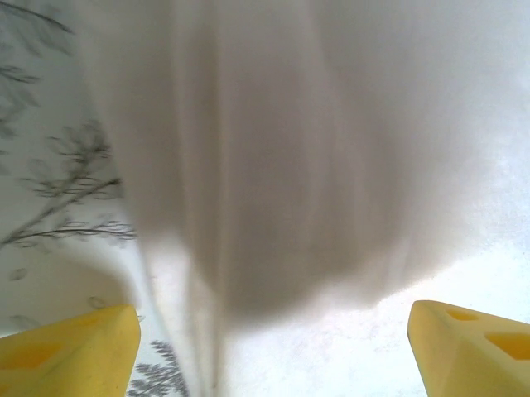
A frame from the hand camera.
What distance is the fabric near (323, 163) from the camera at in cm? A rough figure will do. 9 centimeters.
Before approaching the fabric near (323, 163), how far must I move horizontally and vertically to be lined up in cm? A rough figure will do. 1 centimeter right / 4 centimeters up.
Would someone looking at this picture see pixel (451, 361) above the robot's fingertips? No.
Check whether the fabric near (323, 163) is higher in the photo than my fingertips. Yes.
